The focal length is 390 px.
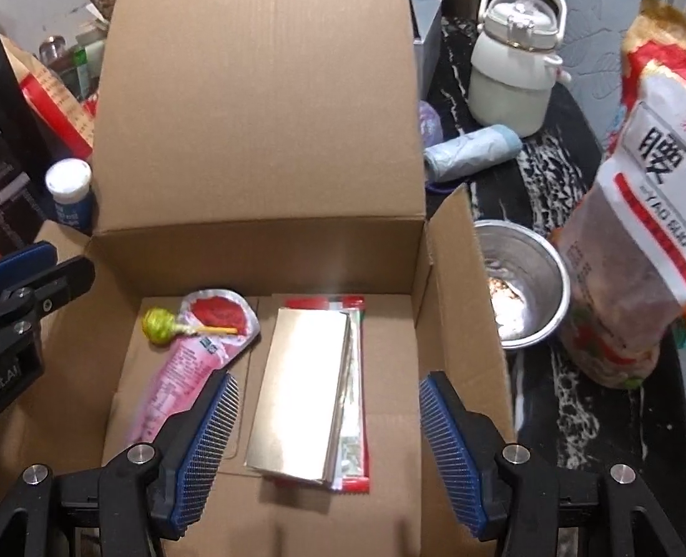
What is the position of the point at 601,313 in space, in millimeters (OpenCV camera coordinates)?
(159, 22, 197)

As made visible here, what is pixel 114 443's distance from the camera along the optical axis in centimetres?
23.2

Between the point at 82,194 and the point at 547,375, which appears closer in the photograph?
the point at 82,194

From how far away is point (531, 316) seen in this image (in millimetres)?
264

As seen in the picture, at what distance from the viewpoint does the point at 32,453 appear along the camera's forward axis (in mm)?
157

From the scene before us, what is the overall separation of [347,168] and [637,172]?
0.17 m

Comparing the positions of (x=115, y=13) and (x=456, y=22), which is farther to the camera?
(x=456, y=22)

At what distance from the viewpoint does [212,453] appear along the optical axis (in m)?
0.09

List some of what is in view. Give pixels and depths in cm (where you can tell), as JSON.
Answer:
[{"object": "lollipop", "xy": [157, 327], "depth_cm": 27.1}, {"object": "open cardboard box", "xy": [462, 287], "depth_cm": 17.4}, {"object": "gold packet", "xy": [303, 399], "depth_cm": 20.5}, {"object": "red-edged sachet", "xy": [318, 302]}, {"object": "pink pouch", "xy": [187, 368], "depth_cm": 25.6}]

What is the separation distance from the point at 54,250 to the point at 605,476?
0.789 ft

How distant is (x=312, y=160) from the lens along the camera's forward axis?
0.22m

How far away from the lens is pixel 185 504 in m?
0.06

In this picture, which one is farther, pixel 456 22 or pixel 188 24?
pixel 456 22

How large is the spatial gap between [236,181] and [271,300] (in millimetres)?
104

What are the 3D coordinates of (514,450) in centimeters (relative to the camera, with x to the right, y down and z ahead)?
(3.9, 3.9, 7.5)

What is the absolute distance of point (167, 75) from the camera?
0.22 meters

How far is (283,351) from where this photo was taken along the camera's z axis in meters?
0.22

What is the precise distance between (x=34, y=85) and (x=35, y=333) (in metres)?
0.22
